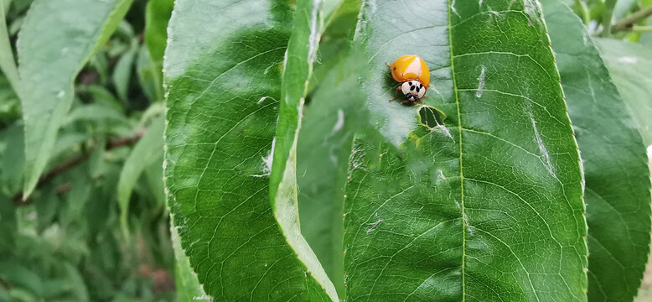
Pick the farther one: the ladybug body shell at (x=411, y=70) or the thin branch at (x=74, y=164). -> thin branch
